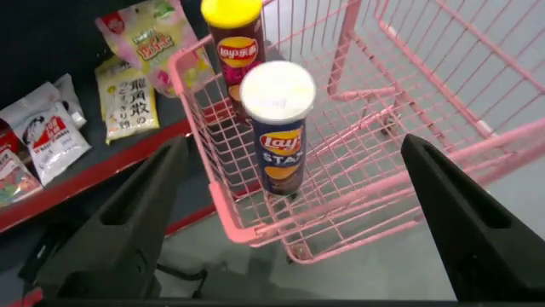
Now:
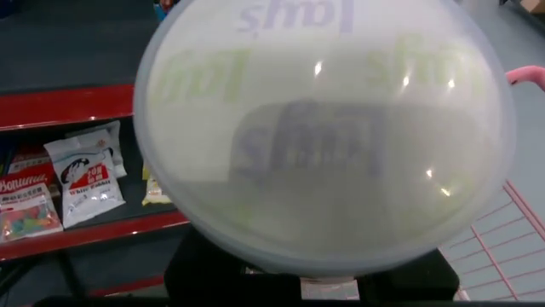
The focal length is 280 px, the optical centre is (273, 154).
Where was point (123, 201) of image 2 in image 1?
[88, 146]
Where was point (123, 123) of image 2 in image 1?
[74, 76]
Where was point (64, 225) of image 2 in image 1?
[42, 183]
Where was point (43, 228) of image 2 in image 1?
[25, 191]
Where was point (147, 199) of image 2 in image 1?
[109, 138]
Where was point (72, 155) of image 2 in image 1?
[28, 117]
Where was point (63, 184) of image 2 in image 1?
[27, 146]
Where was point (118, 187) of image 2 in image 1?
[80, 134]
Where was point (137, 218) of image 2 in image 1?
[106, 158]
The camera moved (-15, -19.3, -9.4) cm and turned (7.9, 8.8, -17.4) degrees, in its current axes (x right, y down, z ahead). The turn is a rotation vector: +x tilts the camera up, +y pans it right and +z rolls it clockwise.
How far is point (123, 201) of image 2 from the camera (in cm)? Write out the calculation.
Match in image 1: (88, 146)
Lens distortion: small
With the camera's turn undone = (88, 146) rotated by (-7.9, -8.8, 17.4) degrees = (28, 117)
Shift in x = 28 - 123 = -95 px
Pixels from centre = 28 - 273 = -245 px
Depth = (focal length * move right - pixels from centre * move ahead) / shift = (280 * (-15) - (-245) * (-9.4)) / (-95) = (-4200 - 2303) / (-95) = -6503 / (-95) = 68.5 cm
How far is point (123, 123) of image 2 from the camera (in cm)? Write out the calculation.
Match in image 1: (74, 76)
Lens distortion: small
With the camera's turn undone = (74, 76) rotated by (-7.9, -8.8, 17.4) degrees = (44, 43)
Shift in y = 43 - 123 = -80 px
Pixels from centre = 43 - 154 = -111 px
Depth = (focal length * move down - pixels from centre * move ahead) / shift = (280 * (-19.3) - (-111) * (-9.4)) / (-80) = (-5404 - 1043.4) / (-80) = -6447.4 / (-80) = 80.6 cm
